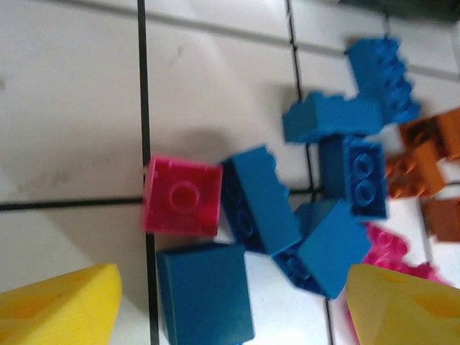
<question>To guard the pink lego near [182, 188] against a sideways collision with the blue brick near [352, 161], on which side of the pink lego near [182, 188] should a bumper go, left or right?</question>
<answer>right</answer>
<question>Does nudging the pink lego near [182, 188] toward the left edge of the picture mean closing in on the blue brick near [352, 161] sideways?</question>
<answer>no</answer>
